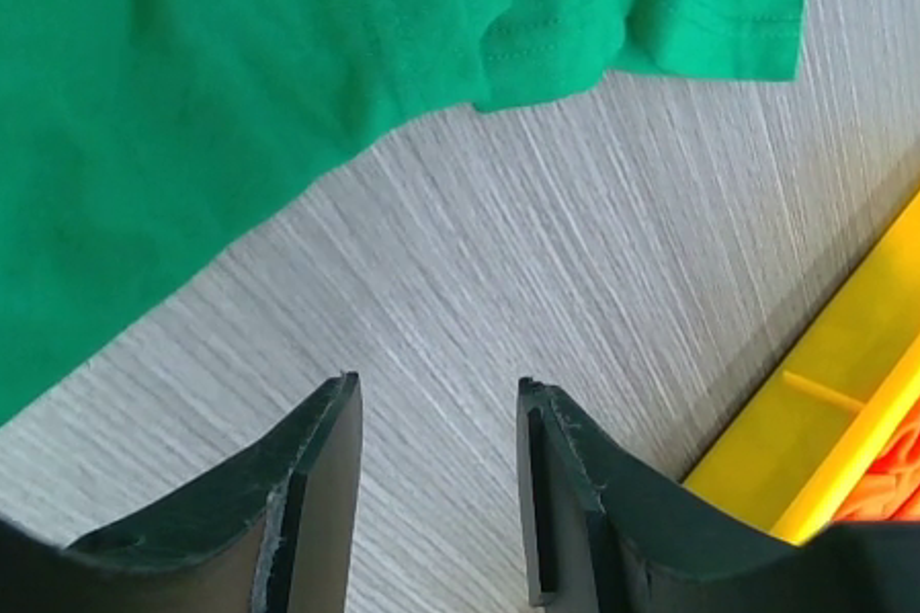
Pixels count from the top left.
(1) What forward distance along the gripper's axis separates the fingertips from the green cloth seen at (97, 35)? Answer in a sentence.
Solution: Counting only the direction the gripper points, the green cloth is ahead of the jaw tips by 6.0cm.
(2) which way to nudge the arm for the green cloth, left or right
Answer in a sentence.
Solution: For alignment with the green cloth, the direction of travel is left.
